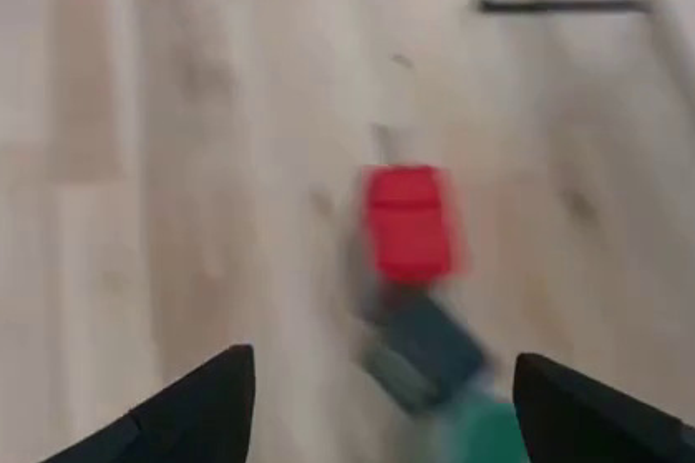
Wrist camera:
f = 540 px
Say whether the green lid @ (486,448) is less than 20 cm from the pincer tips. Yes or no? Answer: yes
